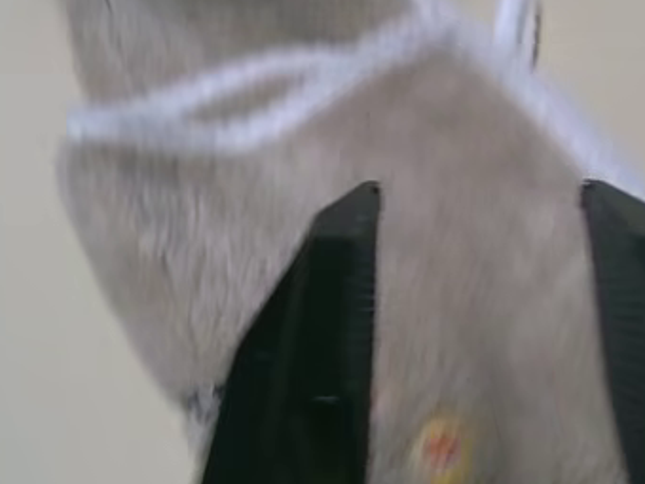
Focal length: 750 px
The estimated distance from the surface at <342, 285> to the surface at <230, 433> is 28 mm.
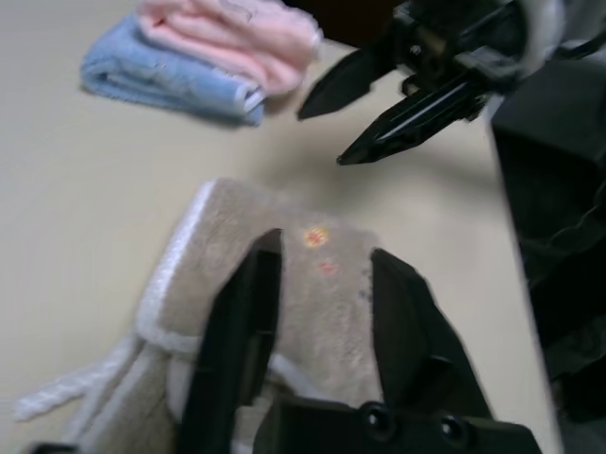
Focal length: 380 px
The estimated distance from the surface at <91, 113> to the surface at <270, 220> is 188 mm.
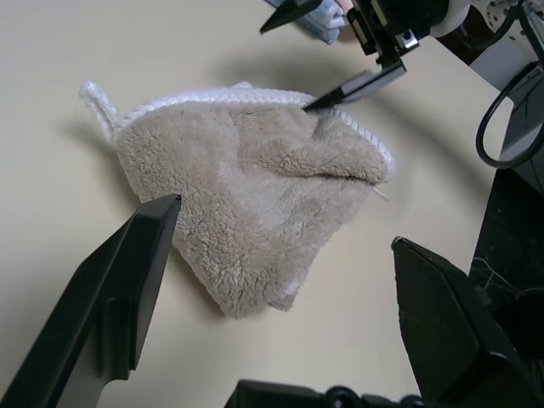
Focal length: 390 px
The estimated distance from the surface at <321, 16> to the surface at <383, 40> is 161 mm.
